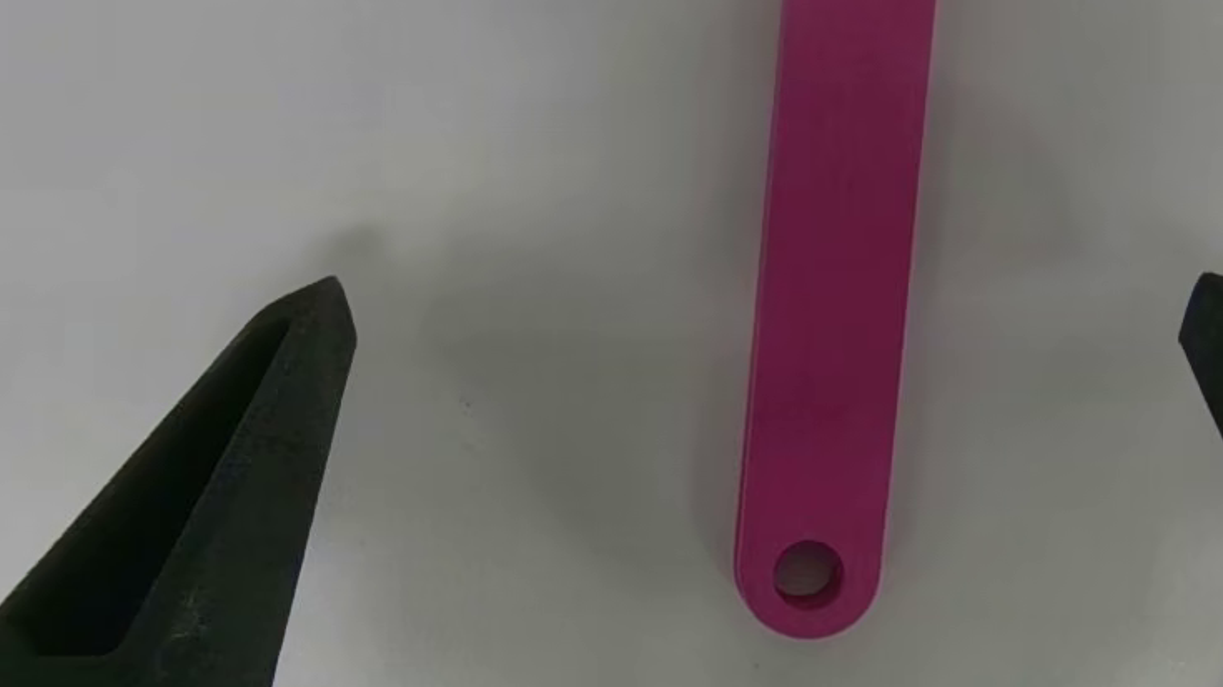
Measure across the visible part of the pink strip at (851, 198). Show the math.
Physical size ≈ 1.8 cm
Edges: (767, 190), (914, 204)
Size in pixels = √((914 − 767)² + (204 − 190)²) = 148 px
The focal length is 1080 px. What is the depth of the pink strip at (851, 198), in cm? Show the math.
Depth = focal length × physical size / size in pixels = 1080 × 1.8 / 148 = 13.1 cm
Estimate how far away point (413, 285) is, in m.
0.14
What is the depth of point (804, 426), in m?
0.13
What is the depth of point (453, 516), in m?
0.14
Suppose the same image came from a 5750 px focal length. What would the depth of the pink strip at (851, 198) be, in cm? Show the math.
Depth = focal length × physical size / size in pixels = 5750 × 1.8 / 148 = 69.9 cm
